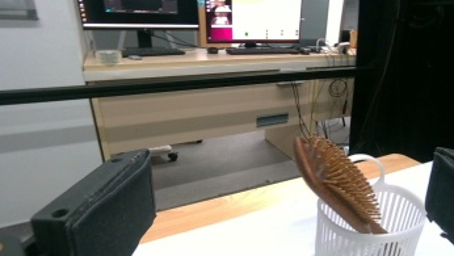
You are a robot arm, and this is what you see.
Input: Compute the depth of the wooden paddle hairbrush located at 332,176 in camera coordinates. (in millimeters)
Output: Around 273 millimeters.
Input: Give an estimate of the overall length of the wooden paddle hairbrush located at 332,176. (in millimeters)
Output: Around 143 millimeters.
